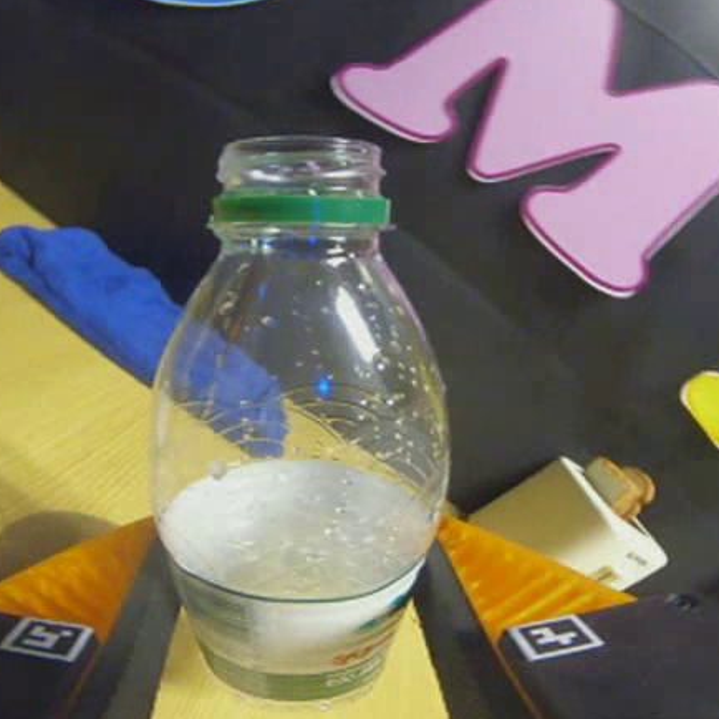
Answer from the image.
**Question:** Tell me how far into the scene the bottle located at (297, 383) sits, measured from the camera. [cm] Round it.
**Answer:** It's roughly 9 cm from the lens.

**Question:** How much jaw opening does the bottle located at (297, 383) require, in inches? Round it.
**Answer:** I'd say 2 in.

